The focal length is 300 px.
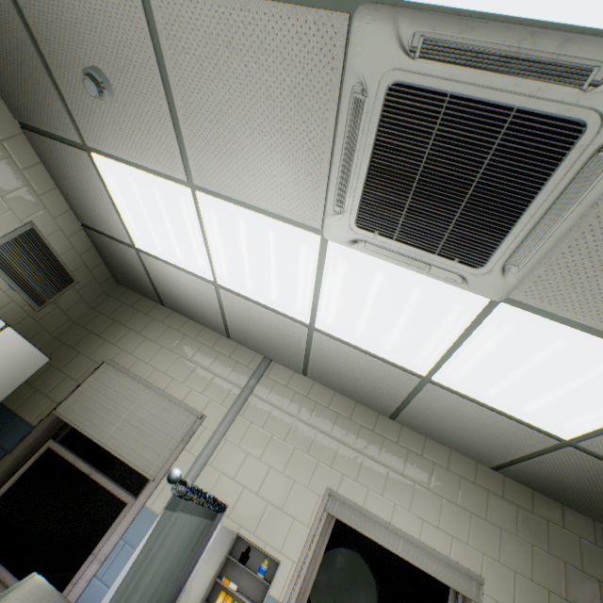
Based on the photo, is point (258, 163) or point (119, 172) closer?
point (258, 163)

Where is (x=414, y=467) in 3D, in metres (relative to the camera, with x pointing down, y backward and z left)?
(1.58, -2.87, -1.07)

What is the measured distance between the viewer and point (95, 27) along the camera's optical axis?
61.6 inches

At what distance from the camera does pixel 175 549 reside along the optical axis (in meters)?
1.52

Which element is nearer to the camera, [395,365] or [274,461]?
[395,365]

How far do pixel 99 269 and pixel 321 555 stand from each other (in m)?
3.86

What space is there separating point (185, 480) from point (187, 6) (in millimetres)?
1978

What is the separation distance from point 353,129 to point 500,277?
0.96 m

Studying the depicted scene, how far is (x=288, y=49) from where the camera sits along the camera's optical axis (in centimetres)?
123

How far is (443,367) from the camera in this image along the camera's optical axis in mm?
2170

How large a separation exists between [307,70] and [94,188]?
7.61 feet

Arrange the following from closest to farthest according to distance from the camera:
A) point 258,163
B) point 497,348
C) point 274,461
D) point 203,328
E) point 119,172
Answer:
point 258,163 → point 497,348 → point 119,172 → point 274,461 → point 203,328

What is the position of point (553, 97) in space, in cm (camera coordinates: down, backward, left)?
(-63, -93, -78)

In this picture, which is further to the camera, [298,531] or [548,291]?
[298,531]

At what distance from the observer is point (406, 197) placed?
1360 millimetres

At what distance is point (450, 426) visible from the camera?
2674mm

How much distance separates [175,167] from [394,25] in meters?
1.52

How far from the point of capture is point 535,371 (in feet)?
5.93

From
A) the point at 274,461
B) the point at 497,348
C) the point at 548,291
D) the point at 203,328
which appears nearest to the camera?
the point at 548,291

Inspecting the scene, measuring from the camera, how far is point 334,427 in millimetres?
3061

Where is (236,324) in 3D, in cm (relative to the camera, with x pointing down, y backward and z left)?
(25, -323, 69)

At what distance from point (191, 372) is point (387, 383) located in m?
2.09

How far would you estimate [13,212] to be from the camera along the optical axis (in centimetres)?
271
